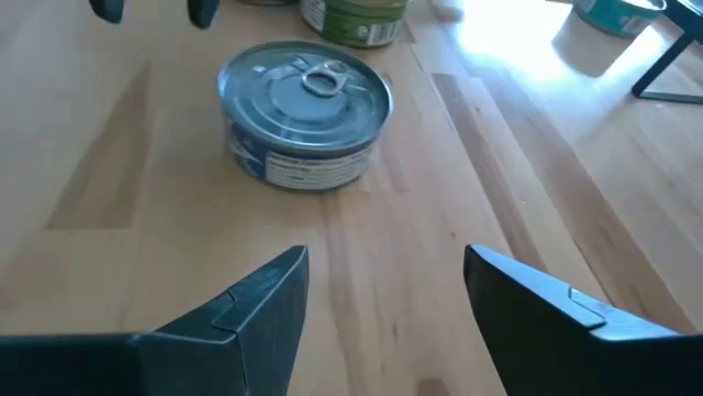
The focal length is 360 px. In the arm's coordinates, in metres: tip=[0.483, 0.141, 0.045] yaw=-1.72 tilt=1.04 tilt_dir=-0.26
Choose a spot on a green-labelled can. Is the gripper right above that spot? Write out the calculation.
Green-labelled can: at (352, 17)
Where the gripper would land: (362, 319)
Offset right in the picture ≈ -0.012 m
Offset up in the picture ≈ 0.206 m
Picture right, in the arm's axes = (cos(yaw), sin(yaw)) = (cos(-1.72), sin(-1.72)) = (-0.149, -0.989)
Picture up, in the arm's axes = (-sin(yaw), cos(yaw)) = (0.989, -0.149)
Move = offset right × picture right + offset up × picture up = -0.012 × (-0.149, -0.989) + 0.206 × (0.989, -0.149) = (0.206, -0.019) m
Target = tip + move = (0.483, 0.141) + (0.206, -0.019) = (0.689, 0.122) m
Distance to move = √(0.206² + (-0.019)²) = 0.207 m
Lined up (within 0.02 m)? 0.207 ≥ 0.02, so no
